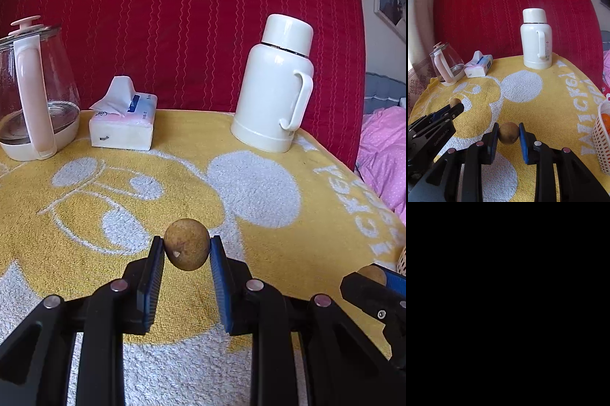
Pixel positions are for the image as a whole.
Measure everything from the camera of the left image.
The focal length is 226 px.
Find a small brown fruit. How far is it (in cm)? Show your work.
Position in the image: (187, 242)
Endpoints: (186, 218), (186, 271)
Apparent span = 271 - 218 = 53 px
Physical span ≈ 2.8 cm
Depth = focal length · physical span / apparent span = 226 · 2.8 / 53 = 11.9 cm
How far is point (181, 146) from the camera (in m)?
0.350
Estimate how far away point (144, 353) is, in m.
0.121
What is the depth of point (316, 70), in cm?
75.5
